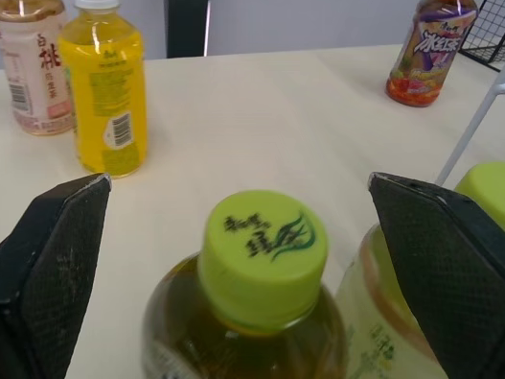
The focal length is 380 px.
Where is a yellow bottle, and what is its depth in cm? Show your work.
Position in the image: (104, 77)
Opposite edges: (69, 81), (144, 68)
Size in the image = sqrt((144 - 69)^2 + (81 - 68)^2) = 76 px
Actual size ≈ 5.4 cm
Depth = focal length * actual size / size in the image = 380 * 5.4 / 76 = 27.0 cm
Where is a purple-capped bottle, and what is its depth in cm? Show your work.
Position in the image: (427, 37)
Opposite edges: (412, 21), (461, 45)
Size in the image = sqrt((461 - 412)^2 + (45 - 21)^2) = 55 px
Actual size ≈ 5.8 cm
Depth = focal length * actual size / size in the image = 380 * 5.8 / 55 = 40.1 cm
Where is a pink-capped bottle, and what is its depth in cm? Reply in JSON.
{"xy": [24, 58], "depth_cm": 30.5}
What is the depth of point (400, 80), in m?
0.451
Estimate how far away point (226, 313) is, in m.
0.086
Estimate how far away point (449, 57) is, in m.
0.418
